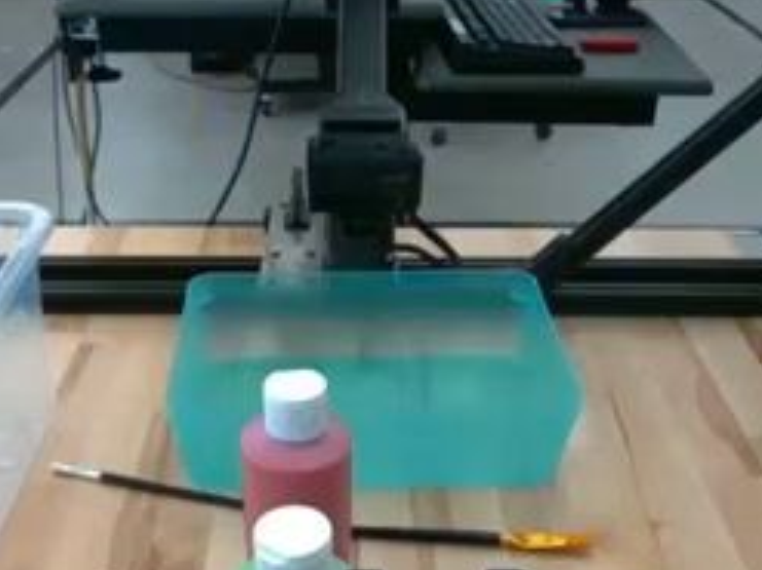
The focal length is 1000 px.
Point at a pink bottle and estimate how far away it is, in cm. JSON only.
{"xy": [294, 435], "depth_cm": 42.4}
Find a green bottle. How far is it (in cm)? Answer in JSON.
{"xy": [294, 565], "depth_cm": 33.4}
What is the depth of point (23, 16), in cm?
515.9
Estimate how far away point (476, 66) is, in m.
1.202
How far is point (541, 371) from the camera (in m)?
0.690
